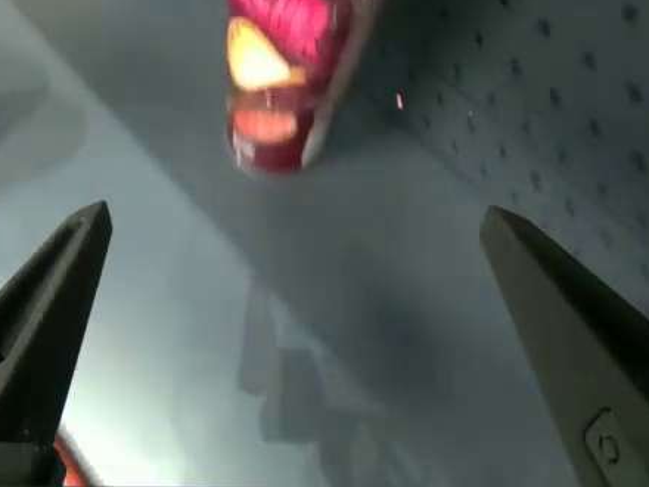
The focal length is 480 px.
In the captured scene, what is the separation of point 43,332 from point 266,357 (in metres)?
0.20

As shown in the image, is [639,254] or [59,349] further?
[639,254]

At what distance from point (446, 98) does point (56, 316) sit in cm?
26.3

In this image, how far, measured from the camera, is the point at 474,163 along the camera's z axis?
1.006ft

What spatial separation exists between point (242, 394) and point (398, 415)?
88 millimetres

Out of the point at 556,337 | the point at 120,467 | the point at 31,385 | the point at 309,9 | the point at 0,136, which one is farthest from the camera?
the point at 0,136

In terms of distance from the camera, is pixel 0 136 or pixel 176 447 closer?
pixel 176 447

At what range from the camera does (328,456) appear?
0.866 ft

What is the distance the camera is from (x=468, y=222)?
1.085 ft

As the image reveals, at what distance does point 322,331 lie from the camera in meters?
0.29

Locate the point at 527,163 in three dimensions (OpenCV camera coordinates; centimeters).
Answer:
(10.8, -4.3, 27.2)

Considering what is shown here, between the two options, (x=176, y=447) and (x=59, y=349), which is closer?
(x=59, y=349)

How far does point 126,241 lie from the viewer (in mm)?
287

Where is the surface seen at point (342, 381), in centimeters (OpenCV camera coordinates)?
(1.0, 7.8, 28.0)

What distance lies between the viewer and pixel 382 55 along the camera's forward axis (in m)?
0.32

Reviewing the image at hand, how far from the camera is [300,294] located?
295 millimetres

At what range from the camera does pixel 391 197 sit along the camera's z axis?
12.98 inches

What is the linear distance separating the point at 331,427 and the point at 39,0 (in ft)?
1.23

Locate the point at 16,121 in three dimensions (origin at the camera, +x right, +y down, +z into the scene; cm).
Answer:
(-20.9, -8.3, 30.6)

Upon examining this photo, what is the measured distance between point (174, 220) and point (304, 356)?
11.6cm

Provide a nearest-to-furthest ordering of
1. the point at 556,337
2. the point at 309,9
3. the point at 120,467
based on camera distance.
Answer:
the point at 556,337 < the point at 309,9 < the point at 120,467

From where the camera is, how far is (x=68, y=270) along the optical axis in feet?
0.29
